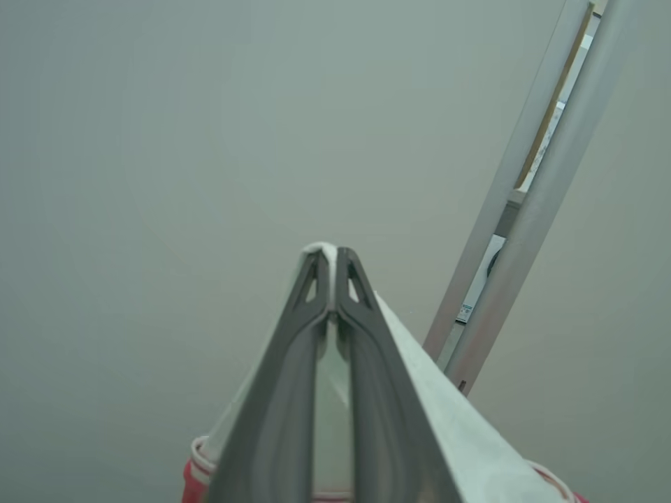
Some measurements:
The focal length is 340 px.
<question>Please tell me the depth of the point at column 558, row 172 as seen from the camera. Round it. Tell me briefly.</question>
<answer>42 cm from the camera.</answer>
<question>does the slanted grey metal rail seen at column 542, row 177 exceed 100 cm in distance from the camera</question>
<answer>No</answer>
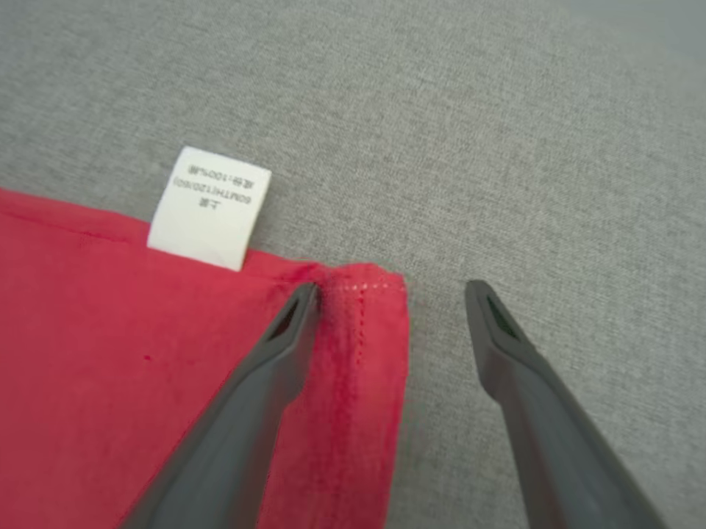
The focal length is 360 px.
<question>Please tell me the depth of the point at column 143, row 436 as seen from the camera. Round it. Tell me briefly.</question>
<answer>10 cm from the camera.</answer>
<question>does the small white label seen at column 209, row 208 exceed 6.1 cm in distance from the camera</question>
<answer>Yes</answer>
